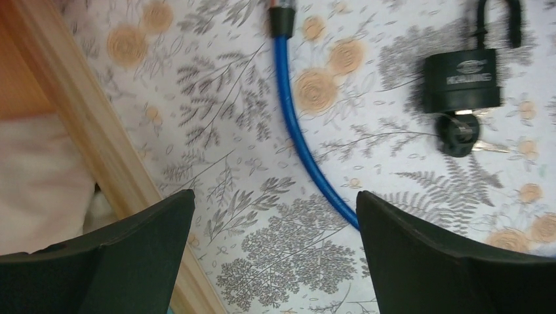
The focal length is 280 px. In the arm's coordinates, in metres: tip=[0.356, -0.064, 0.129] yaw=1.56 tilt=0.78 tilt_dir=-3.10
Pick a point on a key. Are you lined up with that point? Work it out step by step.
Key: pixel (457, 133)
Spot straight below the gripper: (283, 167)
Error right in the image ≈ 0.146 m
Error up in the image ≈ 0.034 m
Image right, in the arm's axes = (cos(yaw), sin(yaw)) = (cos(1.56), sin(1.56)) = (0.011, 1.000)
Image up, in the arm's axes = (-sin(yaw), cos(yaw)) = (-1.000, 0.011)
Move = error right × image right + error up × image up = 0.146 × (0.011, 1.000) + 0.034 × (-1.000, 0.011) = (-0.032, 0.146) m
New position = tip + move = (0.356, -0.064) + (-0.032, 0.146) = (0.324, 0.082) m
Length of the move = √((-0.032)² + 0.146²) = 0.149 m
Lined up (within 0.02 m)? 0.149 ≥ 0.02, so no
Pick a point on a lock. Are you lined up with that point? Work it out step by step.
Lock: pixel (461, 81)
Spot straight below the gripper: (283, 167)
Error right in the image ≈ 0.143 m
Error up in the image ≈ 0.075 m
Image right, in the arm's axes = (cos(yaw), sin(yaw)) = (cos(1.56), sin(1.56)) = (0.011, 1.000)
Image up, in the arm's axes = (-sin(yaw), cos(yaw)) = (-1.000, 0.011)
Move = error right × image right + error up × image up = 0.143 × (0.011, 1.000) + 0.075 × (-1.000, 0.011) = (-0.073, 0.144) m
New position = tip + move = (0.356, -0.064) + (-0.073, 0.144) = (0.283, 0.080) m
Length of the move = √((-0.073)² + 0.144²) = 0.161 m
Lined up (within 0.02 m)? 0.161 ≥ 0.02, so no
